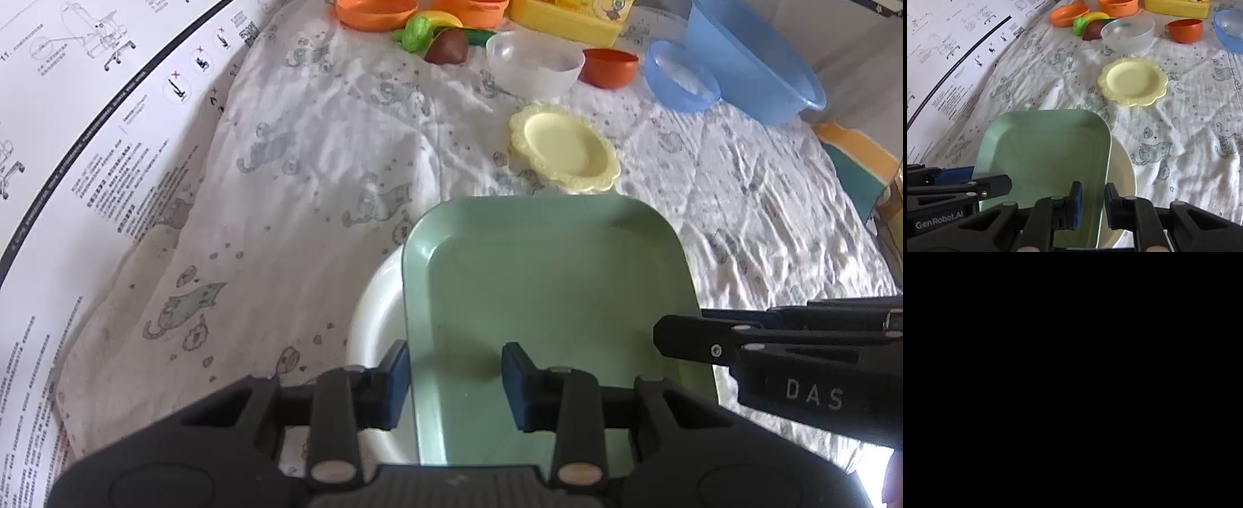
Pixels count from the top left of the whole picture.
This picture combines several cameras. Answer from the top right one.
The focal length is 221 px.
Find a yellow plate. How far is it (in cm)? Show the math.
Pixel: (1132, 81)
Opposite edges: (1097, 82), (1167, 82)
Size in the image = 1167 − 1097 = 70 px
Actual size ≈ 10.1 cm
Depth = focal length × actual size ÷ size in the image = 221 × 10.1 ÷ 70 = 31.9 cm
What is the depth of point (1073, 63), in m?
0.368
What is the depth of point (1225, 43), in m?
0.308
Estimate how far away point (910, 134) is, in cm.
32.7
